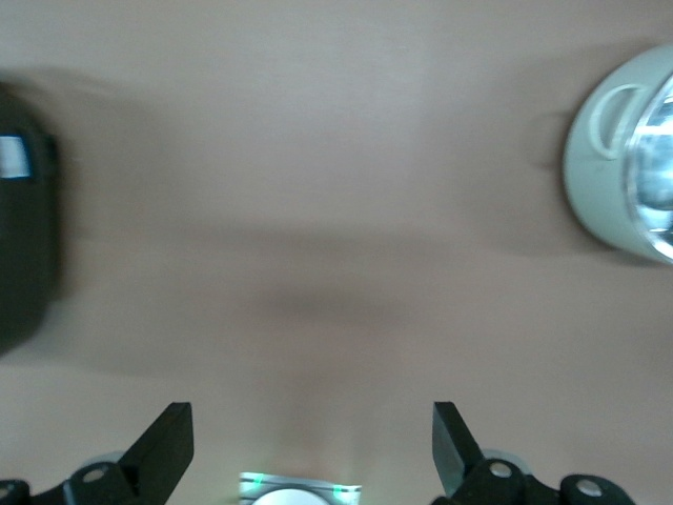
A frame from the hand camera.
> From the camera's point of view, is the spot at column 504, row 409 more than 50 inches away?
nope
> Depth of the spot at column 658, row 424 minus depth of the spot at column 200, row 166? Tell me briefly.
Approximately 3.5 inches.
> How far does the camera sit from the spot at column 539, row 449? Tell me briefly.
Maybe 25.1 inches.
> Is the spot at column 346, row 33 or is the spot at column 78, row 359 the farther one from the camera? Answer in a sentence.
The spot at column 78, row 359 is deeper.
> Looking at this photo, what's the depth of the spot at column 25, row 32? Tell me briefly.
Depth: 19.5 inches.
